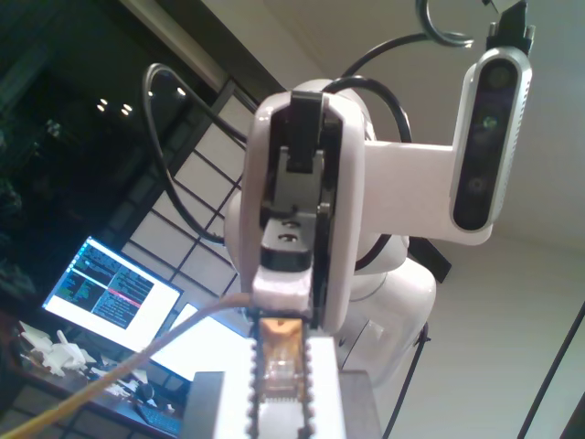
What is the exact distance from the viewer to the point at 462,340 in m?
3.23

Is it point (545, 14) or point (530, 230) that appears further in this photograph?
point (530, 230)

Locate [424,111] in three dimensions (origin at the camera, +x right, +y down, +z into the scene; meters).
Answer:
(0.639, -0.548, 2.729)

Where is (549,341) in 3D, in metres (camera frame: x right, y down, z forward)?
(1.334, 0.613, 2.929)

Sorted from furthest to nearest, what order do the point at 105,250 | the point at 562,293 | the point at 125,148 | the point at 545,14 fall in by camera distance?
the point at 562,293
the point at 125,148
the point at 105,250
the point at 545,14

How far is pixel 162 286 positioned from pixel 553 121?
1.78 meters

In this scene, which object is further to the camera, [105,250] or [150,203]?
[150,203]

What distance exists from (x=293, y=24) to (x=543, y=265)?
1.91m

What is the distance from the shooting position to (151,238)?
9.642 feet

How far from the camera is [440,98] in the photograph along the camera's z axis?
101.44 inches

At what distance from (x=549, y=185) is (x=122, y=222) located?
6.913 feet

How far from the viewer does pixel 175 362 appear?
2.38 m

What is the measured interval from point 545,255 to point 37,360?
2658 millimetres

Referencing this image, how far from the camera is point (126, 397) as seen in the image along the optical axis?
6.192 feet

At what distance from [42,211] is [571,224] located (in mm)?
2609

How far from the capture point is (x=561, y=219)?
9.560ft

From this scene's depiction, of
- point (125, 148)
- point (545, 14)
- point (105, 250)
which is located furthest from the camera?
point (125, 148)

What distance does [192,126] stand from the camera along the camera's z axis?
2.97 meters

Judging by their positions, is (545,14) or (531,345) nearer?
(545,14)

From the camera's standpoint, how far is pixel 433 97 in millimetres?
2592

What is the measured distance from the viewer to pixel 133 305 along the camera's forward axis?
7.620 feet

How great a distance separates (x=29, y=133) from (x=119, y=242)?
2.168ft

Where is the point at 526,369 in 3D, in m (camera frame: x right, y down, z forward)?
(1.210, 0.756, 2.928)
